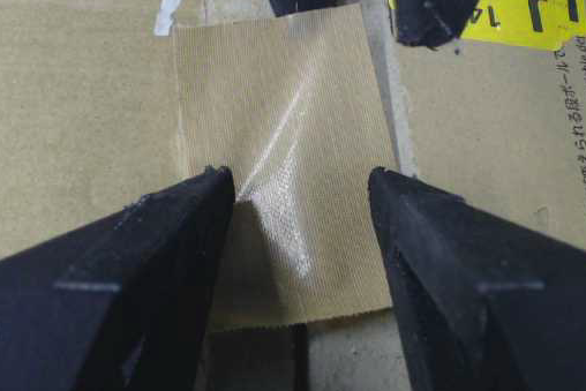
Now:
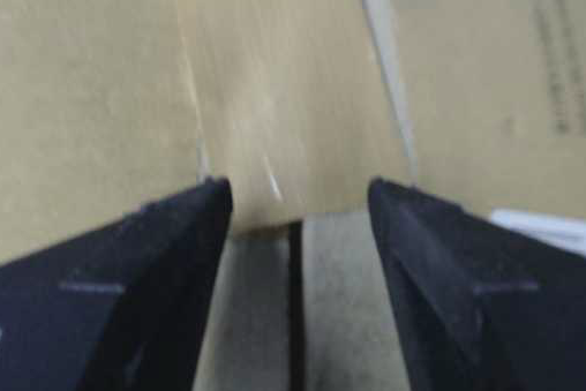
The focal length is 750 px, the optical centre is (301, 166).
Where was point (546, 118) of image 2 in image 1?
[580, 207]
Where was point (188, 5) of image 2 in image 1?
[183, 80]
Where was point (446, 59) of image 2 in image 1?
[469, 141]
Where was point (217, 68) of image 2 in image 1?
[215, 152]
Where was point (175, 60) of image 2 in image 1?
[168, 143]
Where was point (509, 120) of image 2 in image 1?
[539, 210]
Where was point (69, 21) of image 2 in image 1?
[50, 98]
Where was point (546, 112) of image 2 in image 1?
[579, 201]
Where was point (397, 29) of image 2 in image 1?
[414, 108]
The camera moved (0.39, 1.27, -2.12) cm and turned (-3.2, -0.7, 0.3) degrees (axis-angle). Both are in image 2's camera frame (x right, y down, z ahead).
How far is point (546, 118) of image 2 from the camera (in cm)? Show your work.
Same point in image 1: (580, 207)
Lens distortion: small
Without the rotation = (580, 207) rotated by (3.2, 0.7, -0.3) degrees = (590, 164)
Shift in y = 164 - 118 = 46 px
Pixels from centre = 164 - 166 = -2 px
Depth = (focal length * move down - pixels from centre * move ahead) / shift = (750 * 1.27 - (-2) * (-2.12)) / 46 = (952.5 - 4.24) / 46 = 948.26 / 46 = 20.6 cm
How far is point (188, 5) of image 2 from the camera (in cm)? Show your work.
Same point in image 1: (183, 80)
Lens distortion: small
Without the rotation = (183, 80) rotated by (3.2, 0.7, -0.3) degrees = (191, 38)
Shift in y = 38 - 5 = 33 px
Pixels from centre = 38 - 166 = -128 px
Depth = (focal length * move down - pixels from centre * move ahead) / shift = (750 * 1.27 - (-128) * (-2.12)) / 33 = (952.5 - 271.36) / 33 = 681.14 / 33 = 20.6 cm
